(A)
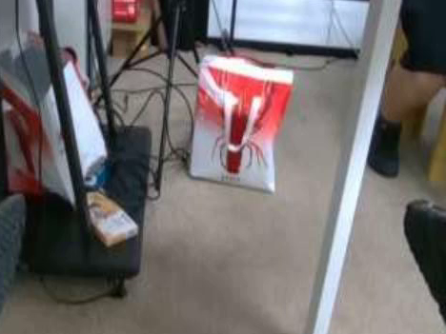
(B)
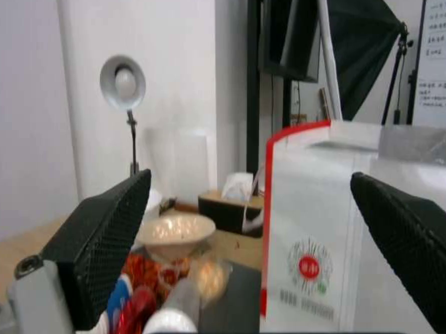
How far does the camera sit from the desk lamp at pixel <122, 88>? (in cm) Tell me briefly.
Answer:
Estimated at 71.6 cm.
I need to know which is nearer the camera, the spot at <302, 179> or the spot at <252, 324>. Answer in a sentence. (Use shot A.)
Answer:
I'd say the spot at <252, 324>.
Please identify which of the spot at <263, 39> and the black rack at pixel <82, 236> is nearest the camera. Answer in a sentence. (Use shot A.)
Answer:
The black rack at pixel <82, 236> is closest.
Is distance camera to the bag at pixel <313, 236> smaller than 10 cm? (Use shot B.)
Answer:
No.
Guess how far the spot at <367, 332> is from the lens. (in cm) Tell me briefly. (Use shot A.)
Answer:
Depth: 111.7 cm.
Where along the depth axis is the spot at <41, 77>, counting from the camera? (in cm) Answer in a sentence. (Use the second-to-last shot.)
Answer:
The camera is 104.2 cm from the spot at <41, 77>.
